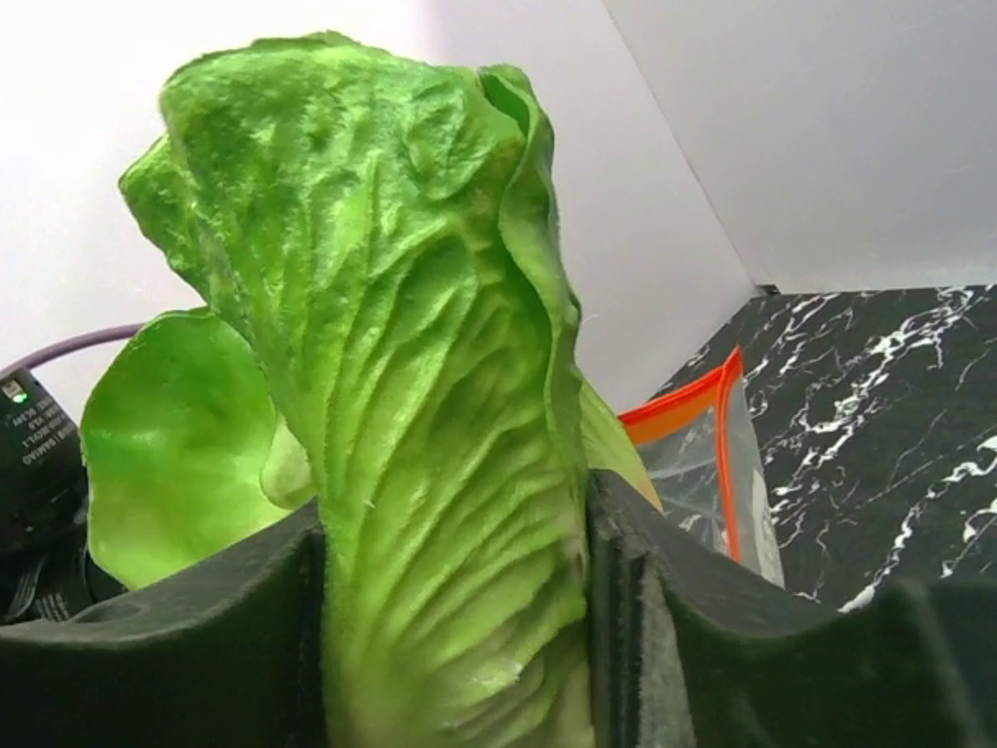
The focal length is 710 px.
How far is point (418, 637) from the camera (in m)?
0.098
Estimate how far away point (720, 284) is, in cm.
91.0
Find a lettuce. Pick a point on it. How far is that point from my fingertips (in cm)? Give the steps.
Where the fingertips would meet: at (476, 483), depth ≈ 14.9 cm
Lettuce: at (373, 386), depth ≈ 9.9 cm
Ahead = object depth - fingertip depth = 9.9 - 14.9 = -5.0 cm
Right of the fingertips ≈ -1.2 cm
Down from the fingertips ≈ -1.9 cm
Total distance = √(ahead² + right² + down²) = √((-5.0)² + (-1.2)² + (-1.9)²) = 5.5 cm
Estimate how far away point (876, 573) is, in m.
0.461
